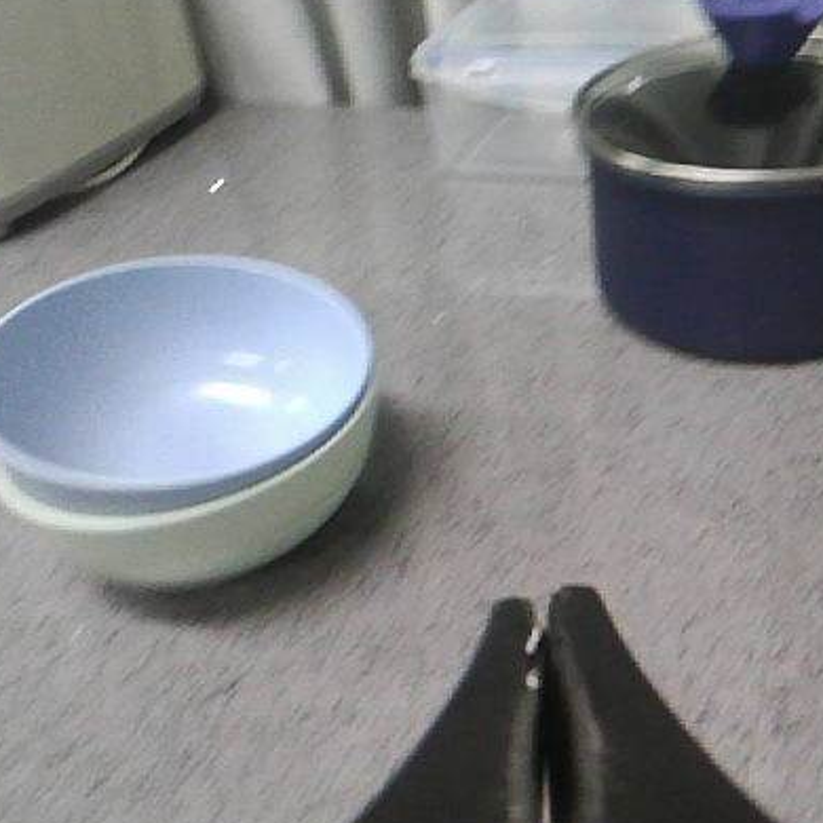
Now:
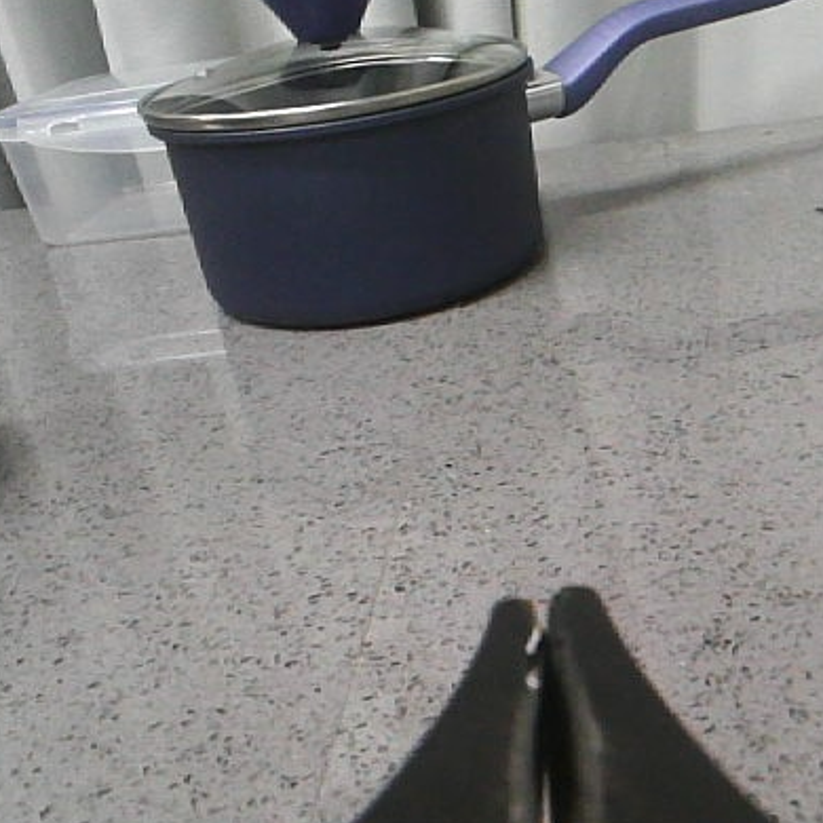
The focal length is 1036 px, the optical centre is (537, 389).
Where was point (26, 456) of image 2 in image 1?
[446, 456]
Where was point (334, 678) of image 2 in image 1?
hidden
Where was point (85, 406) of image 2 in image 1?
[491, 405]
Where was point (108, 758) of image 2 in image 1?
out of view
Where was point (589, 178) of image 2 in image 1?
out of view
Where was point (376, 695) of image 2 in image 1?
out of view
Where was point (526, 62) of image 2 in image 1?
out of view
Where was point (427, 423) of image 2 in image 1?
[800, 518]
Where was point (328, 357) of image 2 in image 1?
[704, 398]
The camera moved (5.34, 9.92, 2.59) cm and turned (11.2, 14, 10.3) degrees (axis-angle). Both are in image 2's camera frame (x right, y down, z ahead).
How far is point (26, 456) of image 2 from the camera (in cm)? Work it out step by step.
In image 1: (446, 456)
Lens distortion: small
With the camera's turn undone = (446, 456) rotated by (-11.2, -14, -10.3) degrees = (207, 715)
Disparity in y = 715 - 456 = 259 px
Pixels from centre = 715 - 389 = 326 px
Depth = (focal length * move down - pixels from centre * move ahead) / disparity = (1036 * 9.92 - 326 * 2.59) / 259 = (10277.12 - 844.34) / 259 = 9432.78 / 259 = 36.4 cm
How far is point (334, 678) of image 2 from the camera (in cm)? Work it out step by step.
In image 1: hidden, so can't triangulate
Depth ~ 24.0 cm
